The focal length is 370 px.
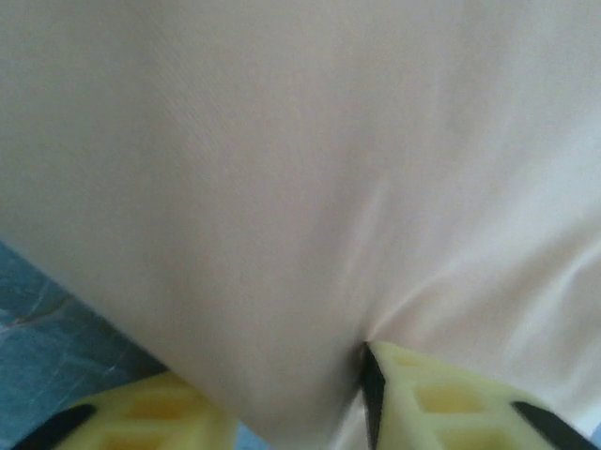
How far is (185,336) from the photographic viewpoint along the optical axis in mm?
79

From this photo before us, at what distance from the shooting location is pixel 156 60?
0.208ft

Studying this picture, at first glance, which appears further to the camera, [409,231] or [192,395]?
[409,231]

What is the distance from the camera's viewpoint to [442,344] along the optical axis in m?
0.118

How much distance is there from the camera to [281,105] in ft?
0.246

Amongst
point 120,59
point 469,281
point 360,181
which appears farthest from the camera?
point 469,281

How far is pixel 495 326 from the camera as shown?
0.429 ft

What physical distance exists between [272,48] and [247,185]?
27 millimetres

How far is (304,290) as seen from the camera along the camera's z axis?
8.8 centimetres

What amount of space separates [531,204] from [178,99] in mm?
114

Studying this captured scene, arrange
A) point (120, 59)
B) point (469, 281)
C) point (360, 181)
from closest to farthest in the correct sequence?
point (120, 59) < point (360, 181) < point (469, 281)

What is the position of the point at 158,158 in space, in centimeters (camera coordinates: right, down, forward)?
(-2.5, -1.2, 6.8)

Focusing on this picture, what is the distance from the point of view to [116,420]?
6.1 cm

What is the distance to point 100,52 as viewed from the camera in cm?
6.0

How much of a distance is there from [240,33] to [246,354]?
6.8cm

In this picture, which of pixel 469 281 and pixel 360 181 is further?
pixel 469 281

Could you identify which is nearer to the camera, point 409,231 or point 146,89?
point 146,89

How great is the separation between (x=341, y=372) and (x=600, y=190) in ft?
0.385

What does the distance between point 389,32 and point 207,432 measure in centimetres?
9.0

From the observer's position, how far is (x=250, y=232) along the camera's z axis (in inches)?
3.11

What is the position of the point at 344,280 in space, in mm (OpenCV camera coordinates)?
(12, 14, 92)

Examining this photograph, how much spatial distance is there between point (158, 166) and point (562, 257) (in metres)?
0.148

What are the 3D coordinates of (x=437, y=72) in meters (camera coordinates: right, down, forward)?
(0.035, -0.038, 0.091)
